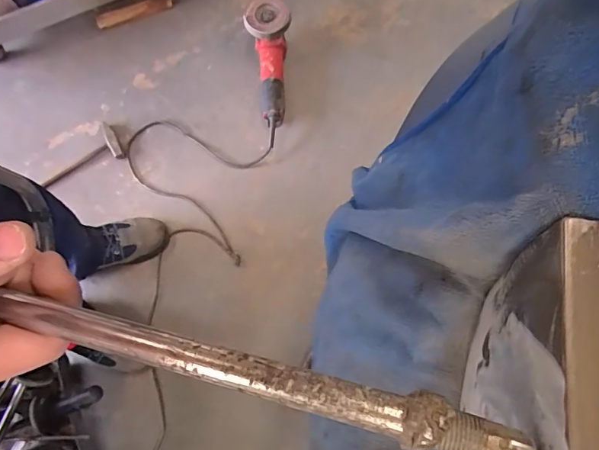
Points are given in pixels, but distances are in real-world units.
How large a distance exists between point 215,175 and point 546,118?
3.021 ft

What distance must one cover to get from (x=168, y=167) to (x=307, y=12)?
1.858 feet

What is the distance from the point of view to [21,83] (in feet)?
3.806

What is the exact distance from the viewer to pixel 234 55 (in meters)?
1.124

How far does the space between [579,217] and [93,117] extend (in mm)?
1173

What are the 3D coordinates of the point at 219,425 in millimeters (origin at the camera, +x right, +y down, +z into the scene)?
(-167, 415, 883)

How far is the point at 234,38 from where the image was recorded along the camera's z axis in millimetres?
1130

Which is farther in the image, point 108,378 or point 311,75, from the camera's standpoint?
point 311,75

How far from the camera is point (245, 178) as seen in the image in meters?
1.029

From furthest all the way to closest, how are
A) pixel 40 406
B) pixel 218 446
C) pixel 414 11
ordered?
pixel 414 11 → pixel 218 446 → pixel 40 406

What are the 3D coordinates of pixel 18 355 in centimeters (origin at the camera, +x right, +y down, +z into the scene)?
(-11.6, 5.4, 17.7)

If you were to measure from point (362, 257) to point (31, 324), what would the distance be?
0.661 feet

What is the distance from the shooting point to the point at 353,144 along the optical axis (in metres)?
1.044

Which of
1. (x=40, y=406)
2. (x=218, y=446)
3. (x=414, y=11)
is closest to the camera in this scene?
(x=40, y=406)

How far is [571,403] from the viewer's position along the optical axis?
0.429ft

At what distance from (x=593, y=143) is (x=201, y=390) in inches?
35.49

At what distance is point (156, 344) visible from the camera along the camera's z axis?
6.78 inches

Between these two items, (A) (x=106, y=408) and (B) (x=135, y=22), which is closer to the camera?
(A) (x=106, y=408)

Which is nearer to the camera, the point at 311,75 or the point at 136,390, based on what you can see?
the point at 136,390

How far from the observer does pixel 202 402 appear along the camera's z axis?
901 millimetres

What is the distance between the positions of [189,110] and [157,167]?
170 millimetres

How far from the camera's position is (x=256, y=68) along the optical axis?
107.8cm

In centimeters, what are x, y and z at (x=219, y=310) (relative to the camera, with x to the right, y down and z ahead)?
(-17.9, 19.3, 96.3)
